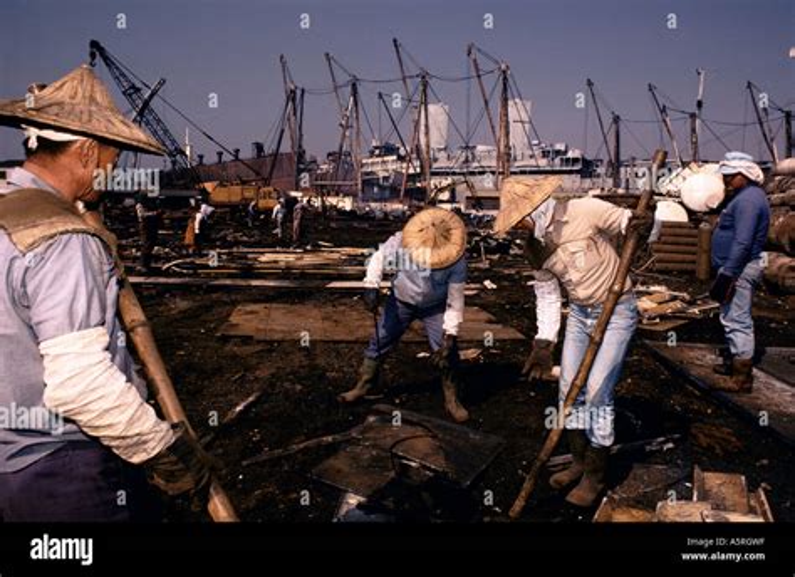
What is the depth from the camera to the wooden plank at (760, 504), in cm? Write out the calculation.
Edge pixels: (758, 487), (772, 522)
Actual size parallel to the image plane ≈ 24.1 cm
Size in pixels = sqrt((772 - 758)^2 + (522 - 487)^2) = 38 px
Focal length ≈ 510 px
Distance = focal length * actual size / size in pixels = 510 * 24.1 / 38 = 323.4 cm
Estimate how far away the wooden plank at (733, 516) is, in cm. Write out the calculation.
Edge pixels: (702, 516), (763, 516)
Actual size parallel to the image plane ≈ 34.4 cm
Size in pixels = 763 - 702 = 61 px
Distance = focal length * actual size / size in pixels = 510 * 34.4 / 61 = 287.6 cm
